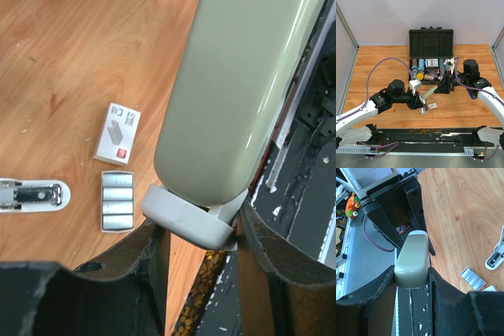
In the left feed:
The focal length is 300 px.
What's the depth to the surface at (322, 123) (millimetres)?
It's roughly 385 mm from the lens.
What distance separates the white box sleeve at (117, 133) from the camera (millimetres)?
Somewhere near 296 mm.
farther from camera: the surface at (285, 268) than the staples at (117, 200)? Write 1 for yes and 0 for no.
0
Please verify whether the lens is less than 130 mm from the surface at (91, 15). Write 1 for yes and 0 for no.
0
